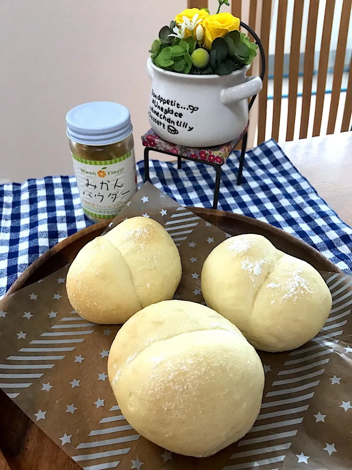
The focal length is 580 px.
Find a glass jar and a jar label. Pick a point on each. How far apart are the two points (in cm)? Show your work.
Glass jar: pixel (102, 157), depth: about 44.2 cm
Jar label: pixel (105, 184), depth: about 45.1 cm
Offset across the image: about 2.0 cm
Depth offset = 45.1 - 44.2 = 0.9 cm
Distance = sqrt(offset across the image^2 + depth offset^2) = sqrt(2.0^2 + 0.9^2) = 2.2 cm
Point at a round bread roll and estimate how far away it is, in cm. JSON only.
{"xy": [186, 378], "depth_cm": 32.7}
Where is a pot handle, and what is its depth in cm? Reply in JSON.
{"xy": [241, 90], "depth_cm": 43.7}
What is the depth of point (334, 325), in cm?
39.4
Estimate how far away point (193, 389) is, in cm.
32.6
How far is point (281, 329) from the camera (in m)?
0.368
